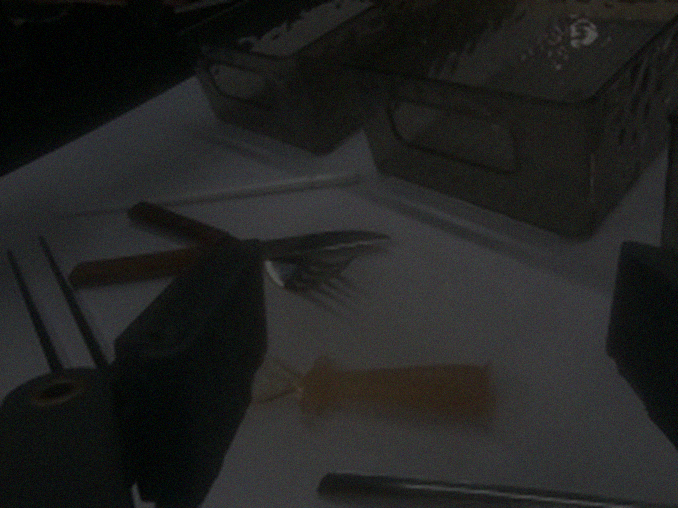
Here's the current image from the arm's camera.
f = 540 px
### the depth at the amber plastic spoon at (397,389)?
21.7 cm.

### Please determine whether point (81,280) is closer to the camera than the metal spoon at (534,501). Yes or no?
No.

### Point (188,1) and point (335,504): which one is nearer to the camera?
Point (335,504).

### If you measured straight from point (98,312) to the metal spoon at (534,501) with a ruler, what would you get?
26.0 cm.

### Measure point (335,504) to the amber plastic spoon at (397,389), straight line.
4.8 cm.

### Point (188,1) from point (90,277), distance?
24.2 cm.

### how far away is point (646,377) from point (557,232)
19.1 cm.

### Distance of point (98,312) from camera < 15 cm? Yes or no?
No.

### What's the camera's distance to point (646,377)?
8.5 cm.

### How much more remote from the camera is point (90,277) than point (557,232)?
8.3 cm.

